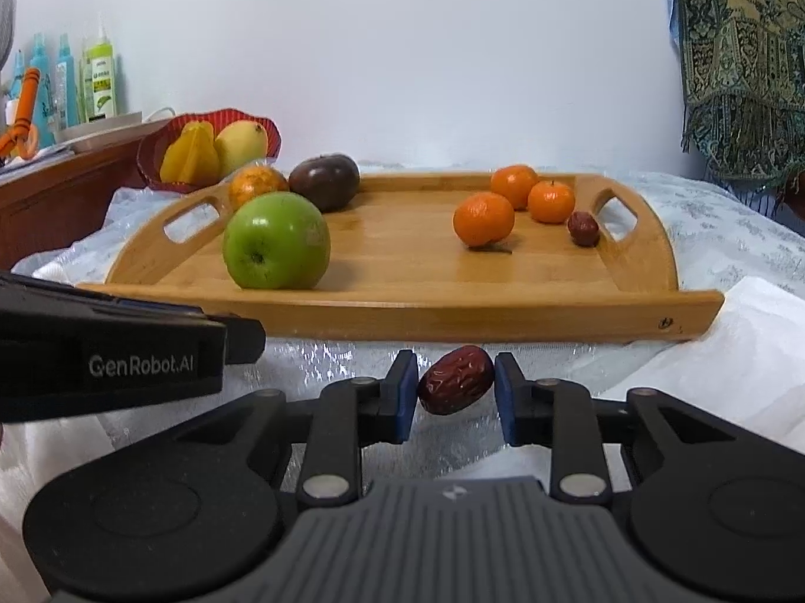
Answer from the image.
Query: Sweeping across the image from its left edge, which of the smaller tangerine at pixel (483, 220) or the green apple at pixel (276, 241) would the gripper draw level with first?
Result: the green apple
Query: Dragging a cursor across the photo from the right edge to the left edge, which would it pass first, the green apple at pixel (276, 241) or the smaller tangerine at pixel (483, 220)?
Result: the smaller tangerine
